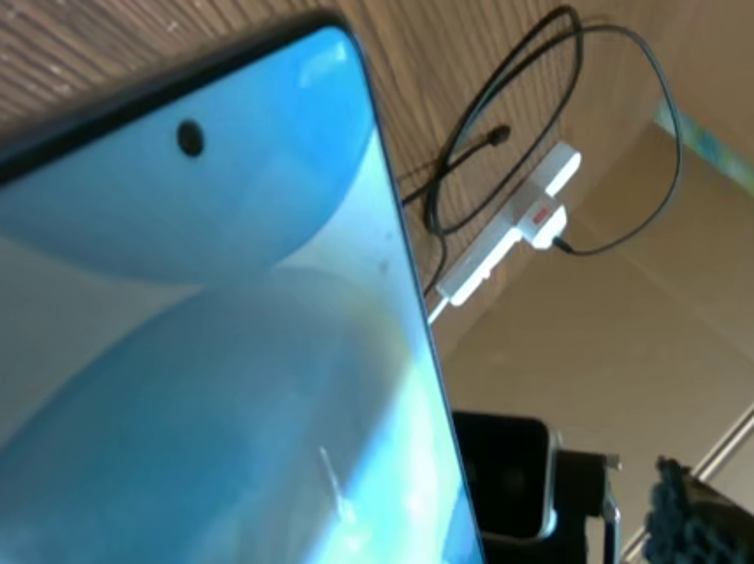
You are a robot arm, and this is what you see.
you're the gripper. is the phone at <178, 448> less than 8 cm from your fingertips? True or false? True
